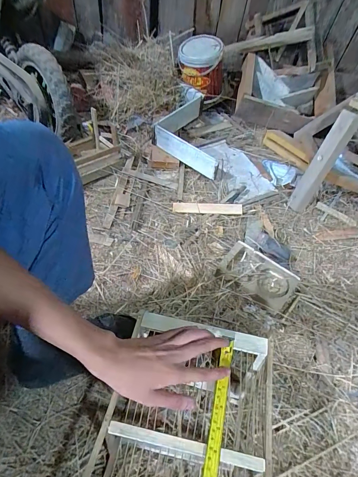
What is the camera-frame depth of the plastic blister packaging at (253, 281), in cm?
79.8
